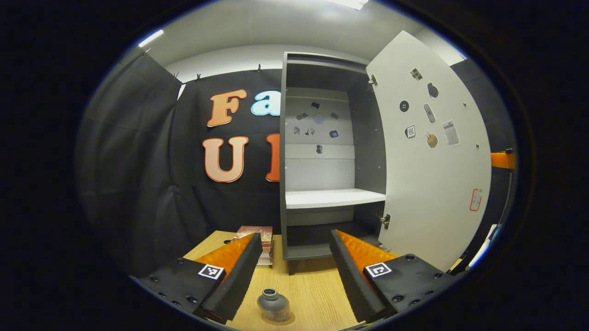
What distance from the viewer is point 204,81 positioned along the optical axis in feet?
2.639

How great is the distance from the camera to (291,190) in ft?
2.243

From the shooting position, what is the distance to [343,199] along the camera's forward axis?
1.469ft

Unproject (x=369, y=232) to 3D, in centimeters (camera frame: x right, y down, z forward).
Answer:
(29.6, 30.1, 50.1)

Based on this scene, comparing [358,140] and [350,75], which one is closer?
[350,75]

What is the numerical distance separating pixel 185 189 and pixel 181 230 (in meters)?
0.335

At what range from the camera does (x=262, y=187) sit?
82.6 centimetres

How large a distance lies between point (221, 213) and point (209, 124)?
651 mm

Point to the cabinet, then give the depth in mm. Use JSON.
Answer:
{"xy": [321, 152], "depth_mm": 688}

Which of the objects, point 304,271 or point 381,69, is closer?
point 381,69

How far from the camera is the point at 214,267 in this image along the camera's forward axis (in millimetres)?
66

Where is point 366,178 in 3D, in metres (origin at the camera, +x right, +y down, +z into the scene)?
(0.303, 0.053, 0.596)

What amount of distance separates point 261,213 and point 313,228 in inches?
13.95

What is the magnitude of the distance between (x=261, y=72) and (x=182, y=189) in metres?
1.089

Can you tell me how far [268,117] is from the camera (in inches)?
33.31

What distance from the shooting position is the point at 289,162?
2.219 feet

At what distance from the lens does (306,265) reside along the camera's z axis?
48.3 centimetres

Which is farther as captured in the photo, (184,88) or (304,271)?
(184,88)
